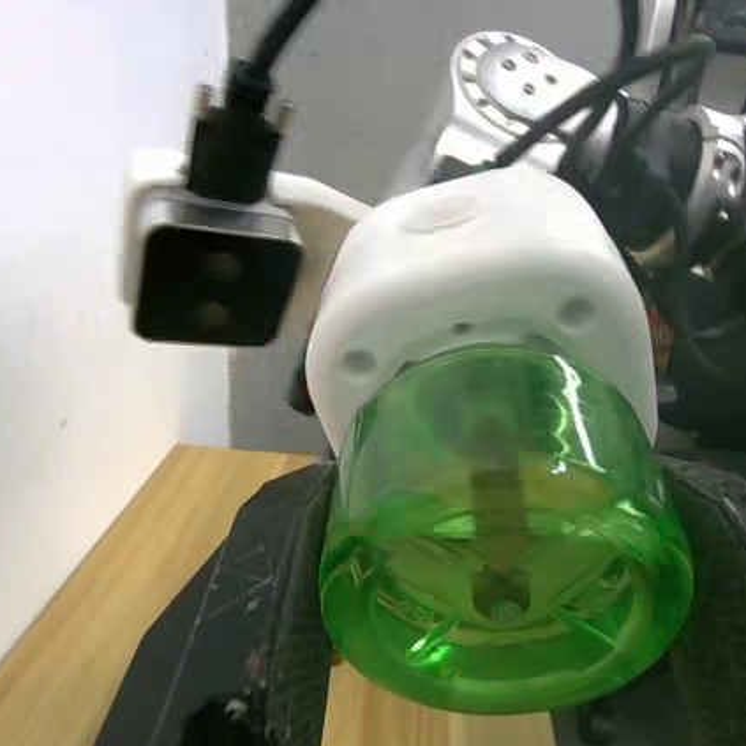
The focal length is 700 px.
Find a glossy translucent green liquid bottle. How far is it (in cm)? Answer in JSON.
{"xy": [507, 568], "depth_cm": 7.6}
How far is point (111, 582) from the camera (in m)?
0.432
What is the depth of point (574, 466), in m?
0.075
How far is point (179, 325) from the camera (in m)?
0.176
